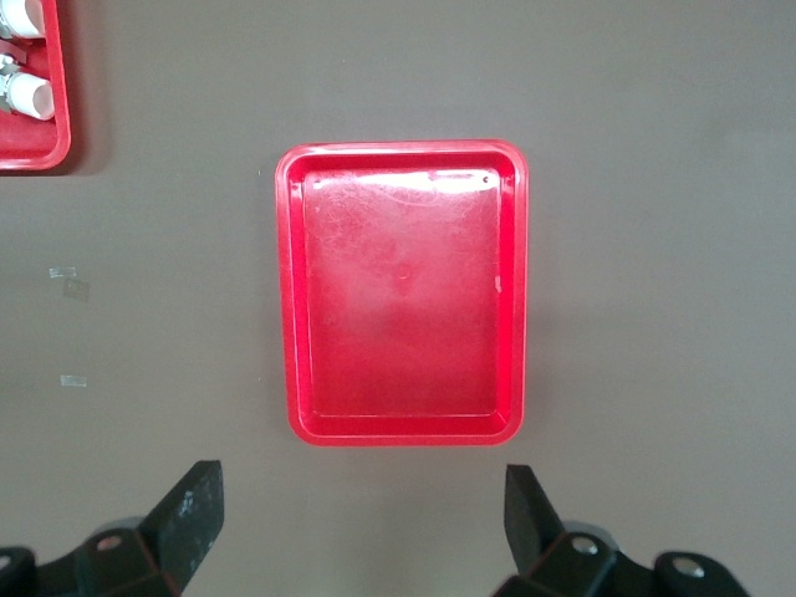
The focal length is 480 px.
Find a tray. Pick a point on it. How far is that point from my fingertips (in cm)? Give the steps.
Where the fingertips would meet: pixel (369, 475), depth ~ 16.4 cm
Tray: pixel (404, 235), depth ~ 53.7 cm
Forward = object depth - fingertip depth = 53.7 - 16.4 = 37.3 cm
Right of the fingertips ~ 1.5 cm
Down from the fingertips ~ -13.2 cm
Straight-line distance = sqrt(forward**2 + right**2 + down**2) = sqrt(37.3**2 + 1.5**2 + (-13.2)**2) = 39.6 cm
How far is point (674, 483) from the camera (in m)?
0.571
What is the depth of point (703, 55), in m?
0.500
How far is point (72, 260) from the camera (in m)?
0.556
